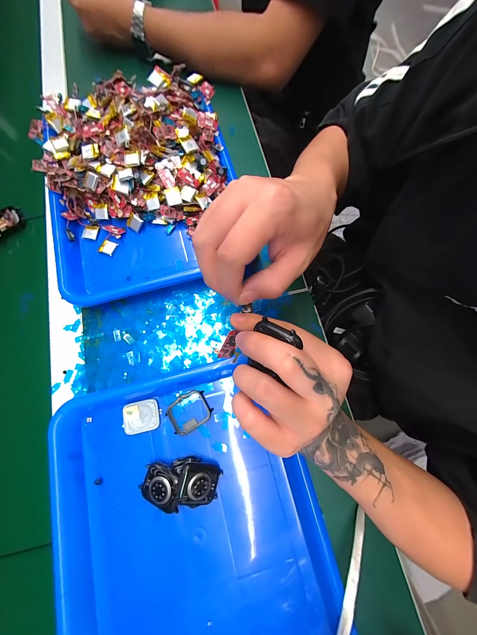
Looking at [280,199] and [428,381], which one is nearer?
[280,199]

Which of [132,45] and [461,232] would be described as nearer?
[461,232]

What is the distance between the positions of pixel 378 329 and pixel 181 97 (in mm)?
431

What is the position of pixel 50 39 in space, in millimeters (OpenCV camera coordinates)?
(-350, -518, 431)

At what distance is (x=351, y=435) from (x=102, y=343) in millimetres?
294

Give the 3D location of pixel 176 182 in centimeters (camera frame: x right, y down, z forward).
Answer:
(-8.3, -18.2, 31.2)

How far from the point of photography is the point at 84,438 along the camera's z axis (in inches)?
10.17

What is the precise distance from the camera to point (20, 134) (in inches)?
34.82

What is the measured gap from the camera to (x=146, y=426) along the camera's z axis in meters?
0.263

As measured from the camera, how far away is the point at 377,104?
0.791 ft

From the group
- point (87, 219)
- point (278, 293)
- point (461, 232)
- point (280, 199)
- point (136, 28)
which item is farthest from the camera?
point (136, 28)

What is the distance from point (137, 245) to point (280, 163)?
527 mm

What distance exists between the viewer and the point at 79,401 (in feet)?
0.819

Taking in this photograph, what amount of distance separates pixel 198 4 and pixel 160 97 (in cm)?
49.2

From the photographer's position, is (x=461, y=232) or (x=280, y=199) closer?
(x=280, y=199)

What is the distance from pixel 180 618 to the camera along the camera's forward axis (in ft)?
0.943

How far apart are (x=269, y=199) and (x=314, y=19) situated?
437mm

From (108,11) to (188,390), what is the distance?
0.601m

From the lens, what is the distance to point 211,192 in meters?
0.319

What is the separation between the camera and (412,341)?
0.281m

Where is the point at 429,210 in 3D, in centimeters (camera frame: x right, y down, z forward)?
(18.1, -10.2, 22.1)

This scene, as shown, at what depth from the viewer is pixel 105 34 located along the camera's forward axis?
1.306 ft

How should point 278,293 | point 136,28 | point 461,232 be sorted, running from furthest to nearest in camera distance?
point 136,28, point 461,232, point 278,293
